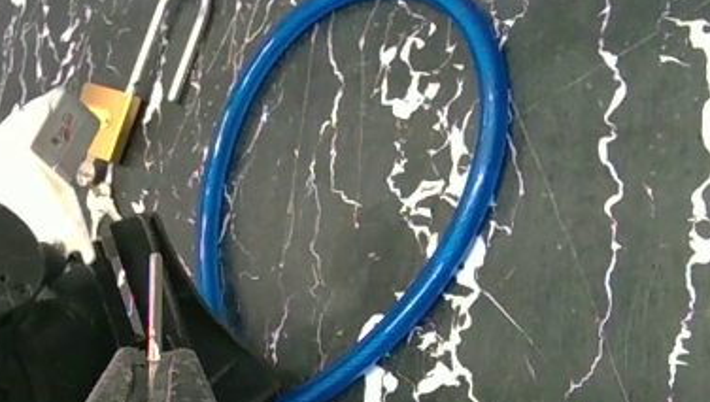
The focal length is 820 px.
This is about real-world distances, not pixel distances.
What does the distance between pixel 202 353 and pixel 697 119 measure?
0.212 m

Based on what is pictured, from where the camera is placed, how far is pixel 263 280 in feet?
1.385

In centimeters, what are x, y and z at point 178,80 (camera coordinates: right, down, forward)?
(-10.9, -7.4, 49.9)

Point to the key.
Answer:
(150, 306)

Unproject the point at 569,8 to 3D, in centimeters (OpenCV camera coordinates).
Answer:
(8.4, -7.7, 36.3)

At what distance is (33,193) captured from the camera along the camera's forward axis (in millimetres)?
291

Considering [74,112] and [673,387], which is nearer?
[673,387]

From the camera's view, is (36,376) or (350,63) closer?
(36,376)

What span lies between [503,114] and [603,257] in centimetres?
7.3

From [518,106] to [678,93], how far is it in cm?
6.1

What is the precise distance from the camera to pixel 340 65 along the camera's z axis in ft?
1.407

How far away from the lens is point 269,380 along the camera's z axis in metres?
0.384

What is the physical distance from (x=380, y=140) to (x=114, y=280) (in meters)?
0.147

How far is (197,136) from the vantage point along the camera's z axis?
482 millimetres

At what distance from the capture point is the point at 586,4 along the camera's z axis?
1.178 ft

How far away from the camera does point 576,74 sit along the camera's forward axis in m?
0.353

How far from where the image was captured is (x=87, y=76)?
57.0cm

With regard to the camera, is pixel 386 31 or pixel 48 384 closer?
pixel 48 384
